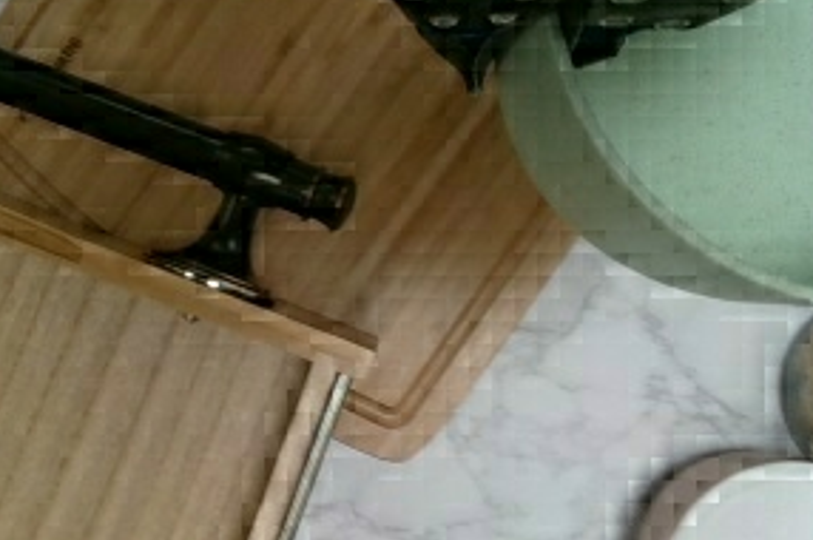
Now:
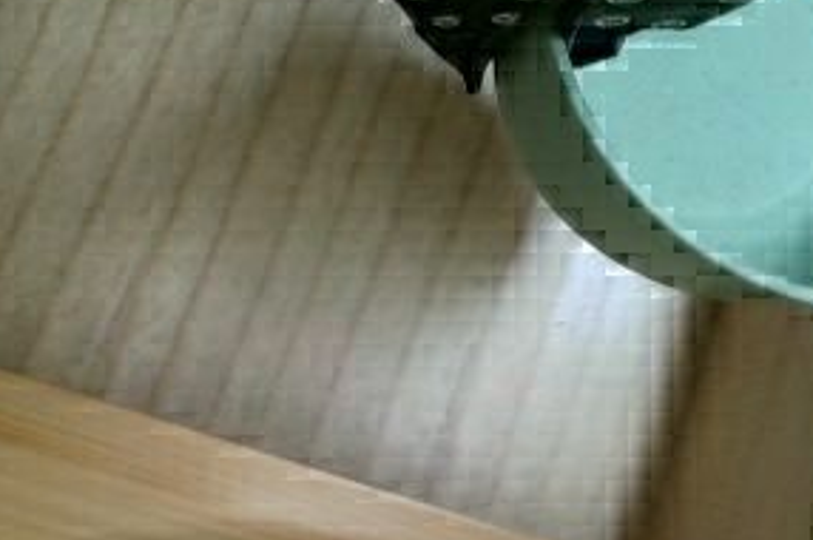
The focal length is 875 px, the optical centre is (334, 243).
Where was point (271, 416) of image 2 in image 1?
out of view
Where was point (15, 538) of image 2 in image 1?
out of view
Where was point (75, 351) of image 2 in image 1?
out of view
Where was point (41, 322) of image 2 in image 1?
out of view
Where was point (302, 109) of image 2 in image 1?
out of view
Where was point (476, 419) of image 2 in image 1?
out of view
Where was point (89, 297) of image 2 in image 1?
out of view
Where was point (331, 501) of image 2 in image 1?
out of view
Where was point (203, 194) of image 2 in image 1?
out of view
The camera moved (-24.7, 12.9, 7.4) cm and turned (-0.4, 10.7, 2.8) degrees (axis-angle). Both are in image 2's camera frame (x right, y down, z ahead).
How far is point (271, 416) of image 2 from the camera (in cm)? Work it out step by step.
In image 1: out of view, so can't triangulate
Depth by eye ≈ 30.1 cm
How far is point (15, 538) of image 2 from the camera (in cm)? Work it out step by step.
In image 1: out of view, so can't triangulate
Depth by eye ≈ 19.5 cm
